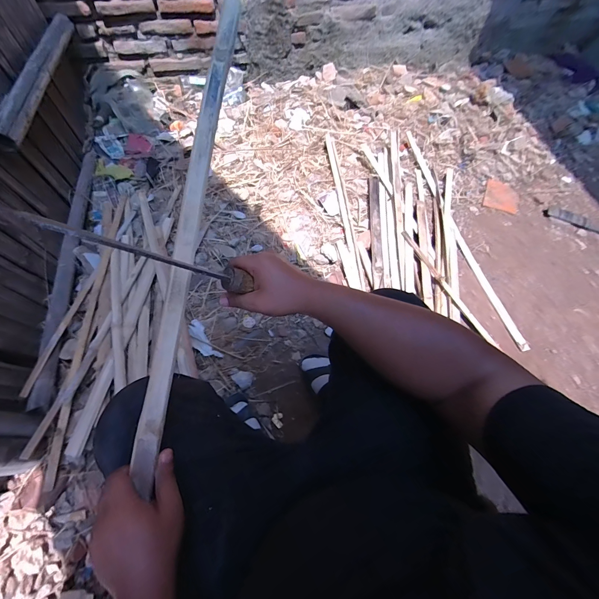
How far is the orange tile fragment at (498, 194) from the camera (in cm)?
118.7
